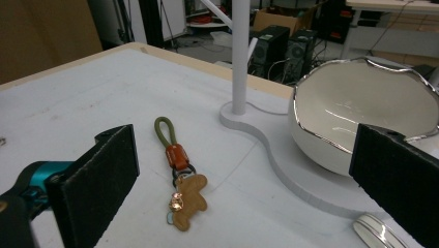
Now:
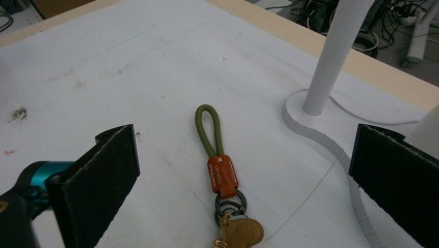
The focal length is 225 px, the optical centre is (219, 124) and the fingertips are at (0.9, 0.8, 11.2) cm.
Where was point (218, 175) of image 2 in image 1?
[173, 155]
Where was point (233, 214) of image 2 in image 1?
[185, 175]
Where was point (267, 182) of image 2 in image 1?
[210, 158]
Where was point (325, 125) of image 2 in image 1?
[248, 119]
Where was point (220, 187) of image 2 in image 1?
[175, 162]
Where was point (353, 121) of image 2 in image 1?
[267, 115]
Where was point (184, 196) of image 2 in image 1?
[148, 175]
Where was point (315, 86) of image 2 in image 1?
[235, 97]
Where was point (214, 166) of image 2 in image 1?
[170, 151]
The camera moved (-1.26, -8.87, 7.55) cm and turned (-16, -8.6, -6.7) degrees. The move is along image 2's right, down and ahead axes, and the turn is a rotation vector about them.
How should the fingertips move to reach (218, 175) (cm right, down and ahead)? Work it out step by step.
Same point in image 1: (173, 155)
Lens distortion: small
Corrected for the turn = (173, 155) rotated by (16, 8.6, 6.7) degrees = (208, 88)
Disparity in y = 88 - 175 = -87 px
Pixels from centre = 88 - 124 = -36 px
Depth = (focal length × move down - pixels from centre × move ahead) / disparity = (225 × (-8.87) - (-36) × 7.55) / (-87) = (-1995.75 - (-271.8)) / (-87) = -1723.95 / (-87) = 19.8 cm
Right of the camera = (x - centre x) × depth / focal length = (218 - 219) × 19.8 / 225 = -0.1 cm
Down from the camera = (y - centre y) × depth / focal length = (175 - 124) × 19.8 / 225 = 4.5 cm
From the fingertips = (right, down, depth) - fingertips = (-0.1, 4.5, 19.8) - (0.9, 0.8, 11.2) = (-1.0, 3.7, 8.6) cm
Between the fingers? no
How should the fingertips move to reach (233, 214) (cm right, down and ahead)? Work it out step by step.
Same point in image 1: (185, 175)
Lens distortion: small
Corrected for the turn = (185, 175) rotated by (16, 8.6, 6.7) degrees = (218, 109)
Disparity in y = 109 - 214 = -105 px
Pixels from centre = 109 - 124 = -15 px
Depth = (focal length × move down - pixels from centre × move ahead) / disparity = (225 × (-8.87) - (-15) × 7.55) / (-105) = (-1995.75 - (-113.25)) / (-105) = -1882.5 / (-105) = 17.9 cm
Right of the camera = (x - centre x) × depth / focal length = (233 - 219) × 17.9 / 225 = 1.1 cm
Down from the camera = (y - centre y) × depth / focal length = (214 - 124) × 17.9 / 225 = 7.2 cm
From the fingertips = (right, down, depth) - fingertips = (1.1, 7.2, 17.9) - (0.9, 0.8, 11.2) = (0.2, 6.4, 6.7) cm
Between the fingers? no
